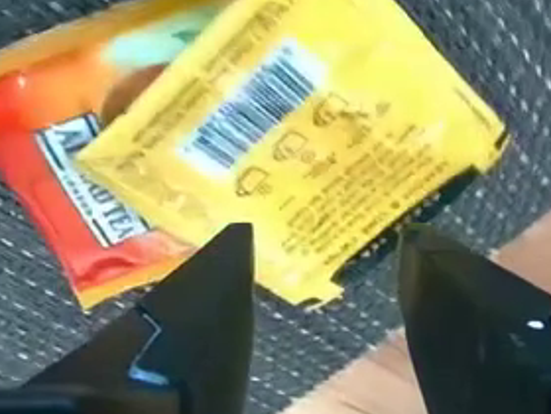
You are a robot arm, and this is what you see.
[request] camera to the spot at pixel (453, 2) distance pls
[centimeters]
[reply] around 12.7 cm
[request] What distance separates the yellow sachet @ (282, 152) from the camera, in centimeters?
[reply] around 13.5 cm
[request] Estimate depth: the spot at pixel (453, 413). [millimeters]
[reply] around 87 mm
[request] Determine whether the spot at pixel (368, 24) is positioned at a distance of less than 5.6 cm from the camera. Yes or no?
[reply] no
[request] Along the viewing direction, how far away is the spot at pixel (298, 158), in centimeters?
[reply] around 13.7 cm
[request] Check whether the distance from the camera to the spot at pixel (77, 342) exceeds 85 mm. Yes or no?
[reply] yes
